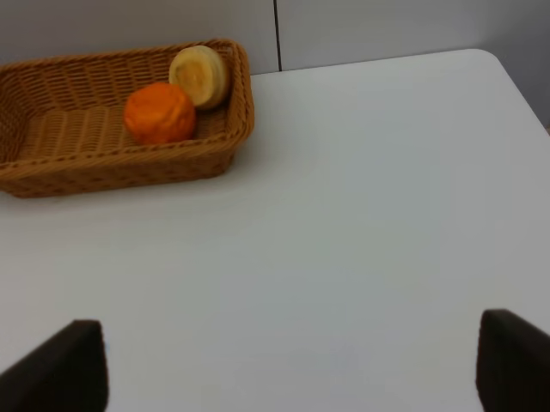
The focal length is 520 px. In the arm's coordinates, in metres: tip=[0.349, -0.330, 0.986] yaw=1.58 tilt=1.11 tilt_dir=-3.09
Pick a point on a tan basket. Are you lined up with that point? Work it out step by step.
Tan basket: pixel (113, 176)
Spot straight below the gripper: below the image
Gap right in the image ~ -0.187 m
Gap up in the image ~ 0.311 m
Image right, in the arm's axes = (cos(yaw), sin(yaw)) = (cos(1.58), sin(1.58)) = (-0.009, 1.000)
Image up, in the arm's axes = (-sin(yaw), cos(yaw)) = (-1.000, -0.009)
Move = gap right * image right + gap up * image up = -0.187 * (-0.009, 1.000) + 0.311 * (-1.000, -0.009) = (-0.309, -0.190) m
Target = tip + move = (0.349, -0.330) + (-0.309, -0.190) = (0.040, -0.520) m
Length of the move = sqrt((-0.309)**2 + (-0.190)**2) = 0.363 m
Lined up (within 0.02 m)? 0.363 >= 0.02, so no
